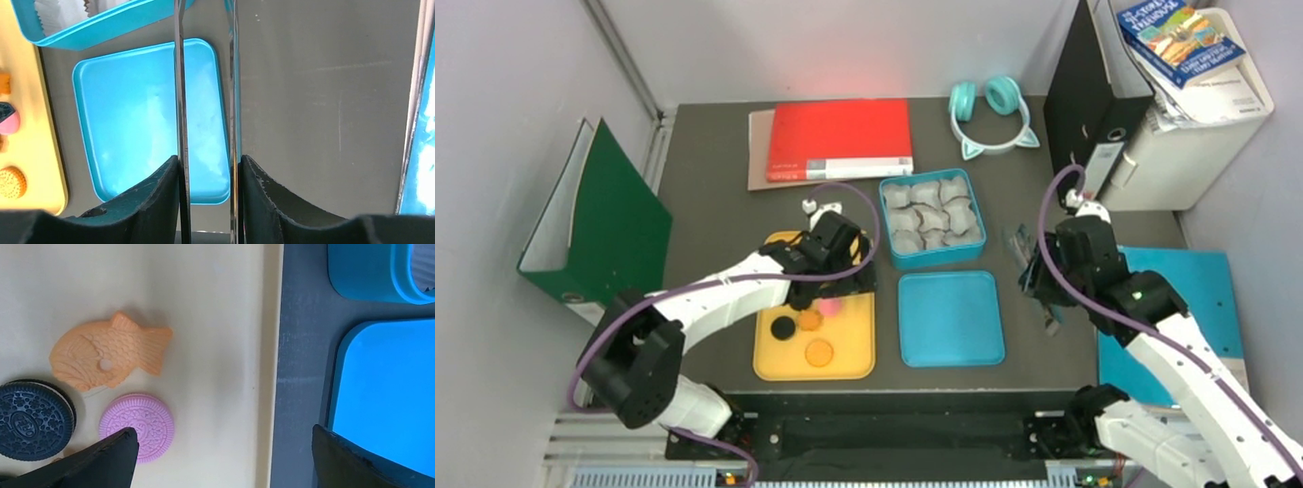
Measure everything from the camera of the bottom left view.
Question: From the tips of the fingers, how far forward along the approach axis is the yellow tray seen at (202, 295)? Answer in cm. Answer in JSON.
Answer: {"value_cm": 7.1}

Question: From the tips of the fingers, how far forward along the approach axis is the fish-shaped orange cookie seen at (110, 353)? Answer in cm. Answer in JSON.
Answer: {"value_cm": 3.4}

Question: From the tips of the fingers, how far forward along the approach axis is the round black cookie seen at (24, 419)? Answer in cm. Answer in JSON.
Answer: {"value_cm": 0.9}

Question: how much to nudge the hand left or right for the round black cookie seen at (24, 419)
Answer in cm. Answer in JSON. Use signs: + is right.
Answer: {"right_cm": -10.5}

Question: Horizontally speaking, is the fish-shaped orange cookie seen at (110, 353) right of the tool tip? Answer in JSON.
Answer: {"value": false}

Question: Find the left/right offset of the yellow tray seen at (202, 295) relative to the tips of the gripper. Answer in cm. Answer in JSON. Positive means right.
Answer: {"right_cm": -1.2}

